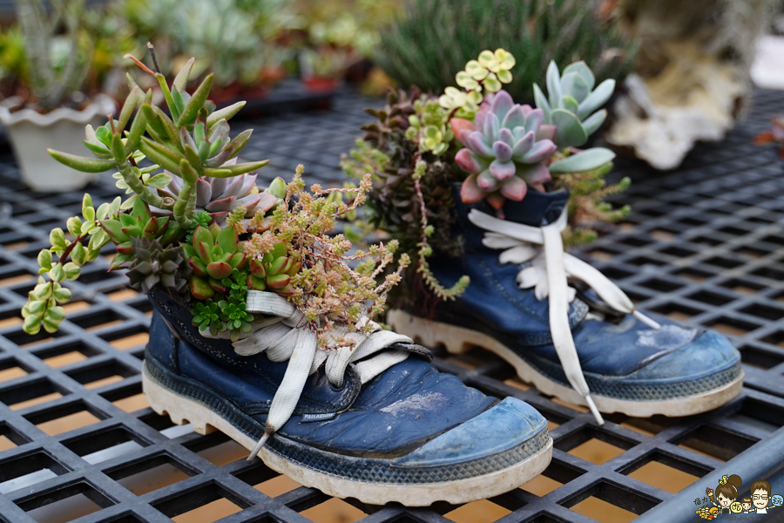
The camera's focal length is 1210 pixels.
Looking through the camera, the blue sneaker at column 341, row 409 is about 68.5 centimetres away.
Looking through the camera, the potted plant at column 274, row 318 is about 69.5 centimetres away.
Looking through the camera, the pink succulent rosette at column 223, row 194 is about 69.2 centimetres away.
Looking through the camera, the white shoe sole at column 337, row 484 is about 67.1 centimetres away.
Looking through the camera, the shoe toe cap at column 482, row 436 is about 65.8 centimetres away.
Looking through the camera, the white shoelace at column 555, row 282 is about 77.6 centimetres away.
